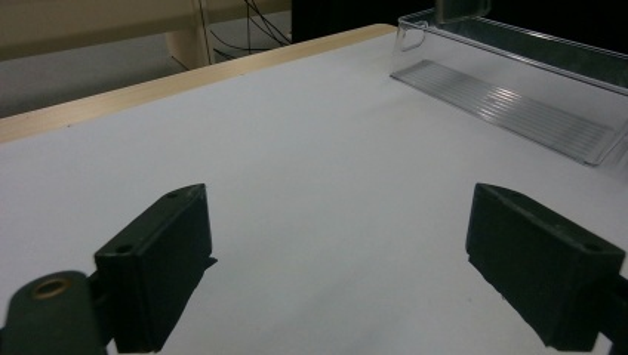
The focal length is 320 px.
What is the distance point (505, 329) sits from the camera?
19.1cm

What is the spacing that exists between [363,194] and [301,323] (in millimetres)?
120

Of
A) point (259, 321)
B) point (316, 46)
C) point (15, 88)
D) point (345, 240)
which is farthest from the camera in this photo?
point (15, 88)

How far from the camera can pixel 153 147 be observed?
29.9cm

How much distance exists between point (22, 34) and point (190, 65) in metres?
0.784

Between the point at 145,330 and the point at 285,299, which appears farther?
the point at 285,299

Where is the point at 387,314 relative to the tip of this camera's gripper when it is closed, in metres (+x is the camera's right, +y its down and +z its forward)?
(0.034, 0.075, 0.079)

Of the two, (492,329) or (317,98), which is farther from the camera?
(317,98)

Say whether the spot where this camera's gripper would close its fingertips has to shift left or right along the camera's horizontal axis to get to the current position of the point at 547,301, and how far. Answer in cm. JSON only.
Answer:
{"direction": "right", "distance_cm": 4.2}

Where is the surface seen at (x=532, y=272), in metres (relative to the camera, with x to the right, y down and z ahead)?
(0.051, 0.022, 0.075)

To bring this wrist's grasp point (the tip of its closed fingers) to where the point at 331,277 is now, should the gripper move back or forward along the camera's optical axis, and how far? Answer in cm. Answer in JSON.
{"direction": "forward", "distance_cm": 9.6}

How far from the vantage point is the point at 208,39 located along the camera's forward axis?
5.368ft

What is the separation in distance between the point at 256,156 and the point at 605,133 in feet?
1.155

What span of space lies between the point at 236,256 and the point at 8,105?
1990 millimetres

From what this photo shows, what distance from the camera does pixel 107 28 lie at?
4.499ft

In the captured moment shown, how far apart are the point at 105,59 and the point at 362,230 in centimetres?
235.4

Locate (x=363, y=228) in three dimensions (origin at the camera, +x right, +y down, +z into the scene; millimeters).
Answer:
(37, 38, 242)

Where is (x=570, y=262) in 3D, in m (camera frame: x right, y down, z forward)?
(0.052, 0.017, 0.065)

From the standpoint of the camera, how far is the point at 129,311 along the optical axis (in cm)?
6.4

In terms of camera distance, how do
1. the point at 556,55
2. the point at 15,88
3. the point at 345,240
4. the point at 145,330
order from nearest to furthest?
1. the point at 145,330
2. the point at 345,240
3. the point at 556,55
4. the point at 15,88

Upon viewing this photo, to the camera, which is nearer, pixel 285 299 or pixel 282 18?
pixel 285 299

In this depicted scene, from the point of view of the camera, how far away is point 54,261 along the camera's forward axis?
20.4 centimetres

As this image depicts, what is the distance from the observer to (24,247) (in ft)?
0.689

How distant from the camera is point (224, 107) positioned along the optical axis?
0.361m

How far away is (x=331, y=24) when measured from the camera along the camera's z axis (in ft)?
4.817

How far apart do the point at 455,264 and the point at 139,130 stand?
0.305m

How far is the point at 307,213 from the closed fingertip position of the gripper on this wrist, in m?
0.139
